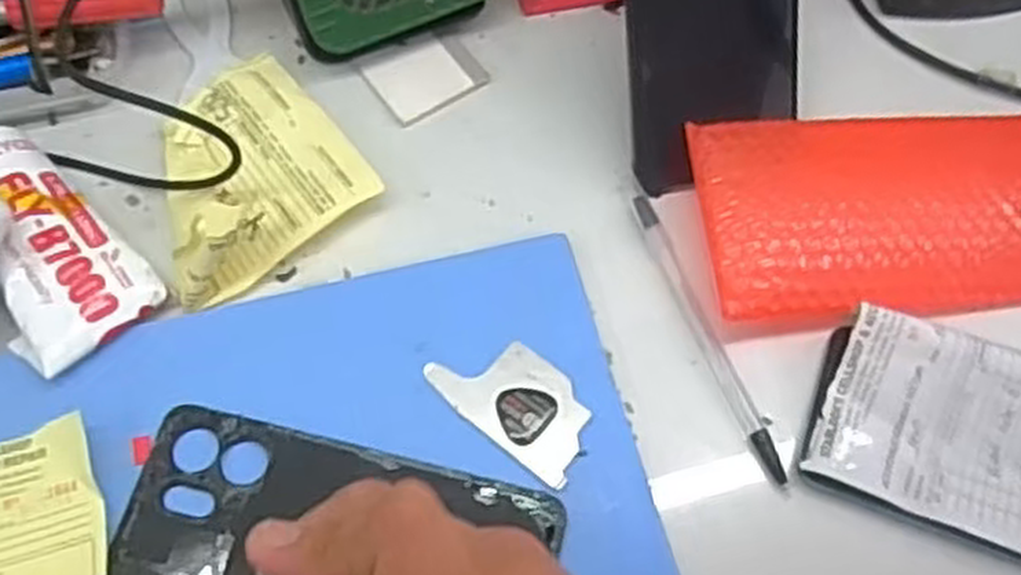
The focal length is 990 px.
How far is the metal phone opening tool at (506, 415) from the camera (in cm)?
40.3
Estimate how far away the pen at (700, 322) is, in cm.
42.4
